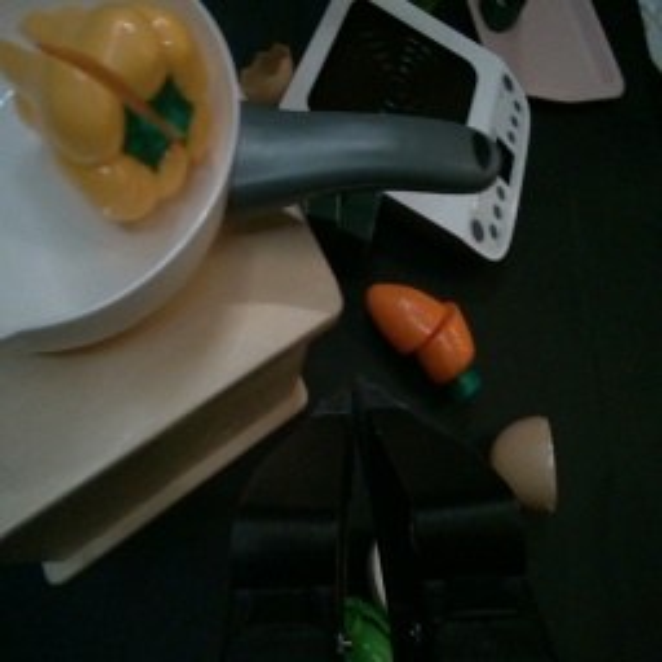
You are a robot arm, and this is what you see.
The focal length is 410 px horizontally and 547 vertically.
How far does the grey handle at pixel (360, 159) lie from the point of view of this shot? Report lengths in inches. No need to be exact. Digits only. 5
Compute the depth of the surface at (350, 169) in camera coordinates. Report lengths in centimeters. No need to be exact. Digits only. 13
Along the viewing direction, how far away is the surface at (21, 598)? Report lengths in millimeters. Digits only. 191
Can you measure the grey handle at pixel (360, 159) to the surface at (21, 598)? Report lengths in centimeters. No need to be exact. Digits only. 22
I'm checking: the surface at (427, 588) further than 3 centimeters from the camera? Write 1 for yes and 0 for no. 1
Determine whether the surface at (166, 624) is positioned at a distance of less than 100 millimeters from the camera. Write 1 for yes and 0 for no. 0
